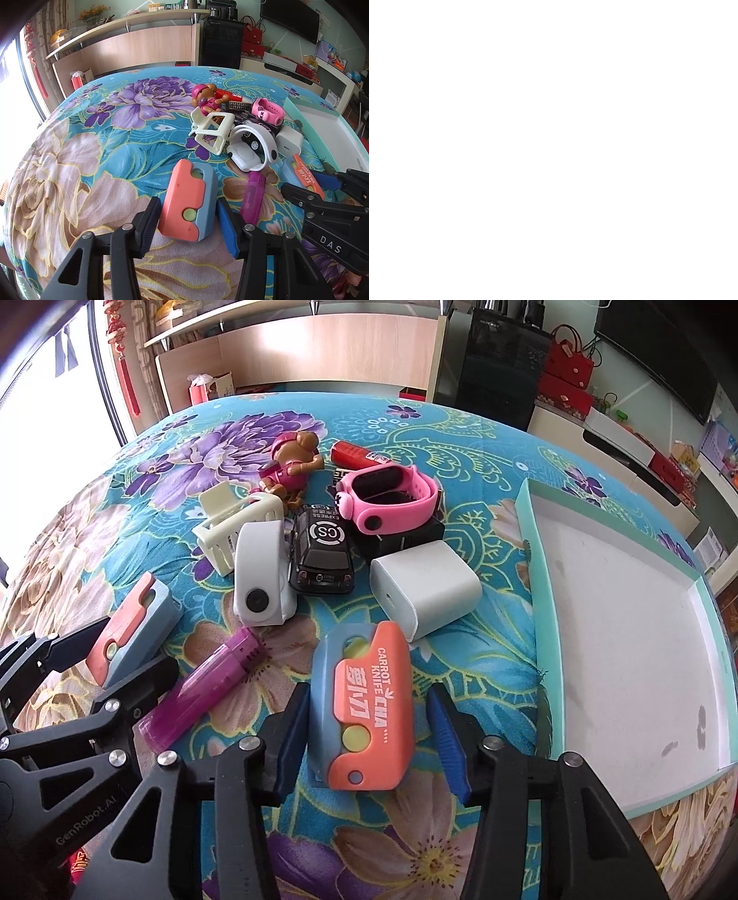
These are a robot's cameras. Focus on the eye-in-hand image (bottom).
Question: Would a ruler show the white charger cube at [425, 587] as wider than 10 cm?
Answer: No.

Question: Based on this photo, what's the distance between the printed carrot knife at [361, 711] and the red tube at [357, 457]?
Answer: 19.2 cm.

Question: Which of the printed carrot knife at [361, 711] and the red tube at [357, 457] is at the greater distance from the camera?
Answer: The red tube.

